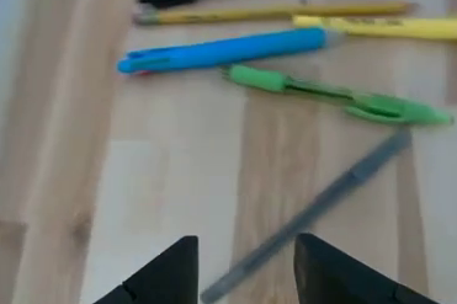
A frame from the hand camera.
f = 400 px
Do the gripper's fingertips sit within 3 inches of the green pen at (339, 96), measured in a straight line? Answer in JSON.
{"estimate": false}
Does the grey pen at (308, 219) sit right of your fingertips? Answer in JSON.
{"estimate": true}
On the screen, to get to the green pen at (339, 96), which vertical direction does the grey pen at (308, 219) need to take? Answer in JSON.
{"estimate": "up"}
